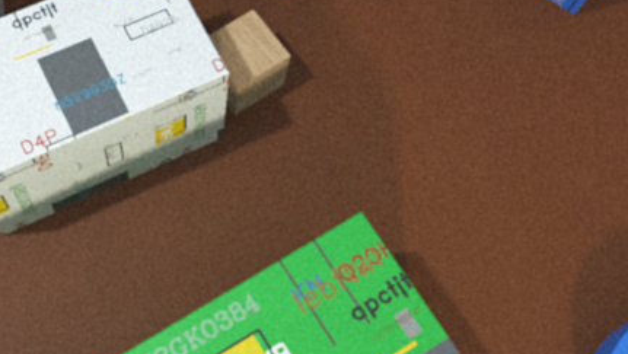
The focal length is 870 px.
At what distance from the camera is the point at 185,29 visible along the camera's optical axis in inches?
16.16

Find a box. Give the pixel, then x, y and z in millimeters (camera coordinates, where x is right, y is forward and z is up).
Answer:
[76,92], at (-108, 391, 39)

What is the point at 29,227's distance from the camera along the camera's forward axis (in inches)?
17.47

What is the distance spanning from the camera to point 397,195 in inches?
18.87

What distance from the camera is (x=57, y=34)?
1.313 feet

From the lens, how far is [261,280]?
376 mm

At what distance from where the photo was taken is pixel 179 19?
1.351 ft

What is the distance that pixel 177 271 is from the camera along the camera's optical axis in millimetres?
447
